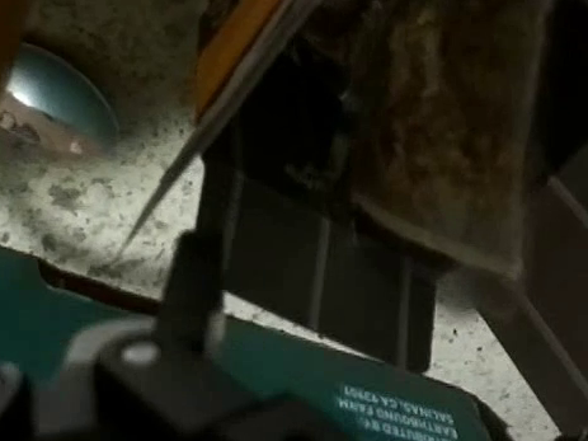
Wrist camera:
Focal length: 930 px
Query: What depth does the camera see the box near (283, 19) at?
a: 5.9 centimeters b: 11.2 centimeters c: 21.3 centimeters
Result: c
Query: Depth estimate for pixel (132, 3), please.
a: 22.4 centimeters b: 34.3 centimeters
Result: b
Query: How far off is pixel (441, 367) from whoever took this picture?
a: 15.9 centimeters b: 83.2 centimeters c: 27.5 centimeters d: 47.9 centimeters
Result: d
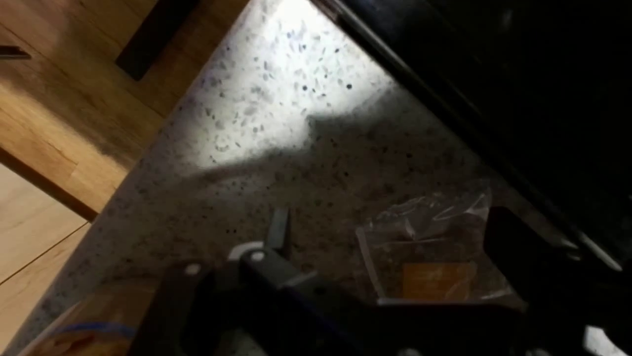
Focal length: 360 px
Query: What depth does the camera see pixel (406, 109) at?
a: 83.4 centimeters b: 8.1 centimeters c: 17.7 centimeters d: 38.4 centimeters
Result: c
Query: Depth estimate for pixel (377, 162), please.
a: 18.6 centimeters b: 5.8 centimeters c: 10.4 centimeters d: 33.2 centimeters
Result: a
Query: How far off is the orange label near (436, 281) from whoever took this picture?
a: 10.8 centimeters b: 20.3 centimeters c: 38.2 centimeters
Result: b
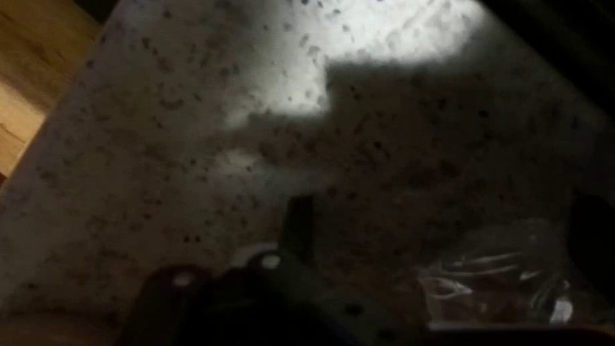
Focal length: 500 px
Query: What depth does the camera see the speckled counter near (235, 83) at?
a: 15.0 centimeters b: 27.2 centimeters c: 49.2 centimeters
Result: a
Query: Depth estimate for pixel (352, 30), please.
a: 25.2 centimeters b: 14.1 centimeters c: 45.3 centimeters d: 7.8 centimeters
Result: b
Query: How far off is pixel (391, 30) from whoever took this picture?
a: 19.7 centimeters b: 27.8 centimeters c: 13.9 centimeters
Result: c
